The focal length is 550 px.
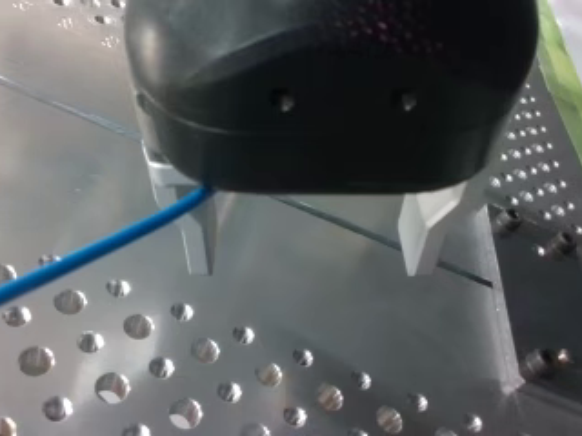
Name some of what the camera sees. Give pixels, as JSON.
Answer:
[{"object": "blue cable", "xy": [33, 282]}]

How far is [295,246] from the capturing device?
8.06 inches

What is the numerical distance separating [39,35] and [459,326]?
0.206 metres

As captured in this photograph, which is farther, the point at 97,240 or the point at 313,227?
the point at 313,227

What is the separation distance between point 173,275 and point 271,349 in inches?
1.53

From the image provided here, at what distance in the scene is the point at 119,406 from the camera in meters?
0.138

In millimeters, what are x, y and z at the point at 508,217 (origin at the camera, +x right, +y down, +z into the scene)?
(100, 0, 259)

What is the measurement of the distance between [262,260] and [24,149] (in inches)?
3.50

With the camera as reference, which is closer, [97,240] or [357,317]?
[97,240]

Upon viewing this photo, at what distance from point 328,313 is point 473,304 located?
0.226 ft

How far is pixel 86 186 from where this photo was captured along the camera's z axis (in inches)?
7.27

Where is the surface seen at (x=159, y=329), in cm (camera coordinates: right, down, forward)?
(-3.8, 3.2, 15.8)

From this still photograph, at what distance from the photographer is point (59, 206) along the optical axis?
0.174 m

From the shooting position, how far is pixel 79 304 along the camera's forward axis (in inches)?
6.03

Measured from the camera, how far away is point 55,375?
0.137 meters

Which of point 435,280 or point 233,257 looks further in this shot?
point 435,280

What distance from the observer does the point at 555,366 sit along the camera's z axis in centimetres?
20.2

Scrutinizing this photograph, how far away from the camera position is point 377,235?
0.229 m
